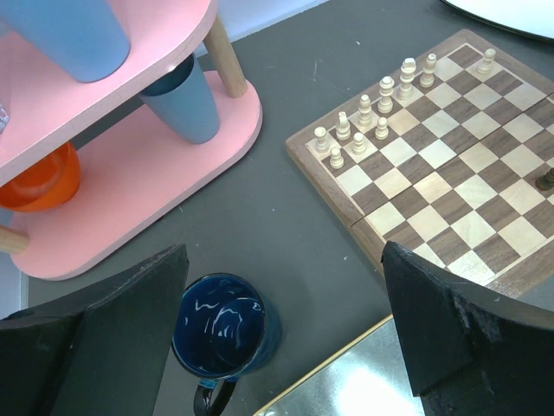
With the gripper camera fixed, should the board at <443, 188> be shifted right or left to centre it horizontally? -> left
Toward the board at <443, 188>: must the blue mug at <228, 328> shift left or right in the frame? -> right
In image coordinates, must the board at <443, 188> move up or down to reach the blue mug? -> down
